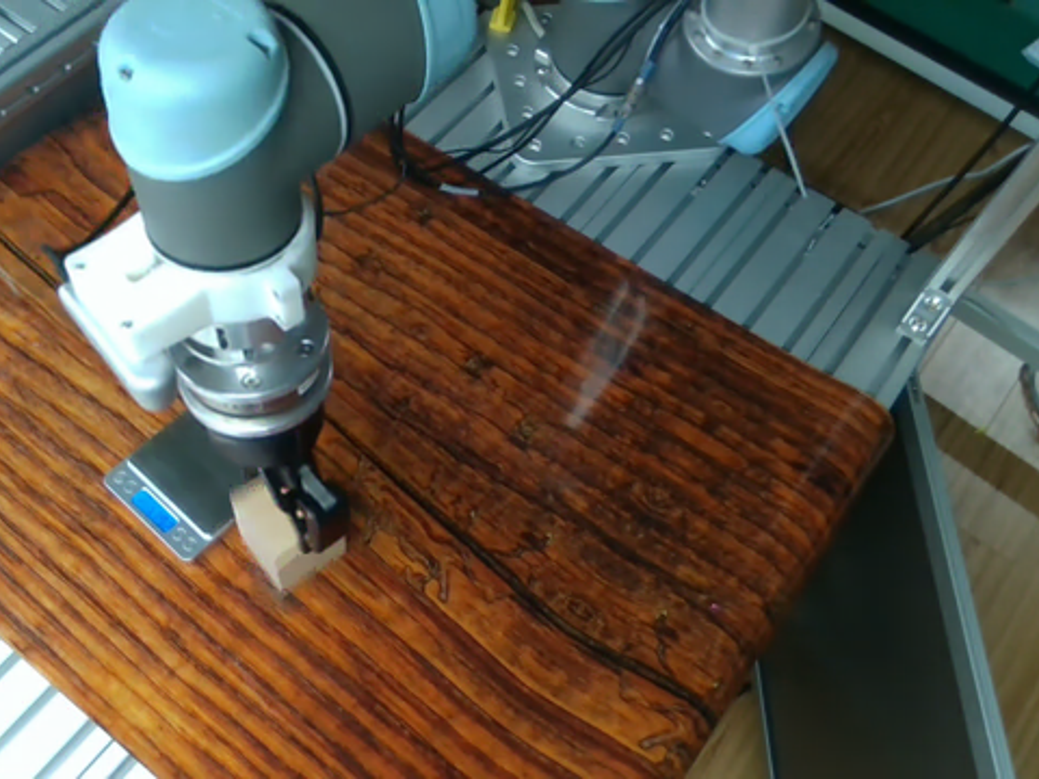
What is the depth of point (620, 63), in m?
0.940
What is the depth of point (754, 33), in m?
0.803
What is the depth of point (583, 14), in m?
0.930
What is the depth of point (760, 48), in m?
0.818
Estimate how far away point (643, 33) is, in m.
0.906
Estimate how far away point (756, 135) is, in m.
0.884
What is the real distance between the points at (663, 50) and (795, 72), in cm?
11.8
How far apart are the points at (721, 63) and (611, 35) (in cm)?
12.5
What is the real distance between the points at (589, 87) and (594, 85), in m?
0.006
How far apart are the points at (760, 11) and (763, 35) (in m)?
0.028
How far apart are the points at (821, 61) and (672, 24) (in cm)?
13.2
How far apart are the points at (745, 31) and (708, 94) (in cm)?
8.3
